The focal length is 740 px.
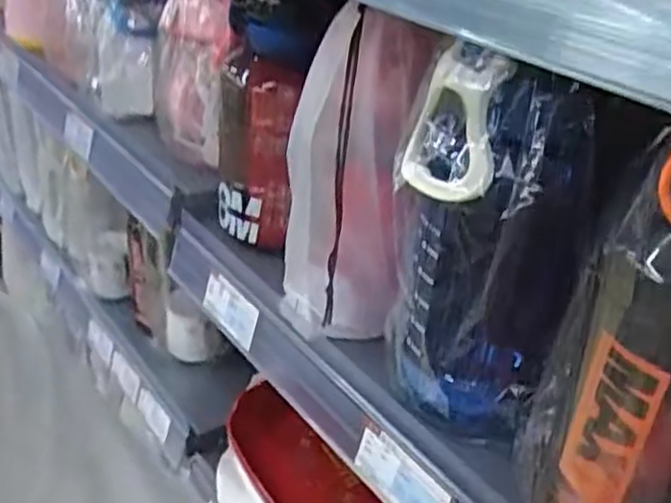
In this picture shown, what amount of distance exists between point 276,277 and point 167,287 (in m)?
0.337

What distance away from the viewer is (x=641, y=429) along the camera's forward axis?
299 mm

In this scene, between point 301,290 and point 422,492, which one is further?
point 301,290

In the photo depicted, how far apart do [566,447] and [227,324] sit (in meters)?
0.303

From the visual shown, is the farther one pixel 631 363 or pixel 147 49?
pixel 147 49

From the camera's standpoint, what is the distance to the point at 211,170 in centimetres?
65.0

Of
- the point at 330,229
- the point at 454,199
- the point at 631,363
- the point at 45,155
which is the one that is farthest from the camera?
the point at 45,155

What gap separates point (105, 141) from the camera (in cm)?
73.7

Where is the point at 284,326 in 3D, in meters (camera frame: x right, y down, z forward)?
(-0.036, 0.053, 0.518)

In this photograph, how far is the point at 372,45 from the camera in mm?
416

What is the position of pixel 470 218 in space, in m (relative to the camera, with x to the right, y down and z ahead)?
(0.066, -0.016, 0.357)

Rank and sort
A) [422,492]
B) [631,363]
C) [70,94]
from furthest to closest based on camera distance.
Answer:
1. [70,94]
2. [422,492]
3. [631,363]

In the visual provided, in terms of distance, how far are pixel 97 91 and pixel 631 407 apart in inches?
24.63

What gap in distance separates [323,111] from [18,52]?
0.632 meters

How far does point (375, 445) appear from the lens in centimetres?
44.6

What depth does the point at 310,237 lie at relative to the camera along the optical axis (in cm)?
49.9

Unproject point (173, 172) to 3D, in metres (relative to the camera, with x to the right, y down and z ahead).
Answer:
(-0.143, -0.070, 0.663)

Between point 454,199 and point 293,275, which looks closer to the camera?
point 454,199

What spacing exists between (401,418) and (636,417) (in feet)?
0.525

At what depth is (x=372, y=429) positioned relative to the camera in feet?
1.468

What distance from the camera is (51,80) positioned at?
2.813ft

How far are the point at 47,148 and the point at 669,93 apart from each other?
92.8 centimetres

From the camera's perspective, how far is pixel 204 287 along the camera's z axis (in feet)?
1.987
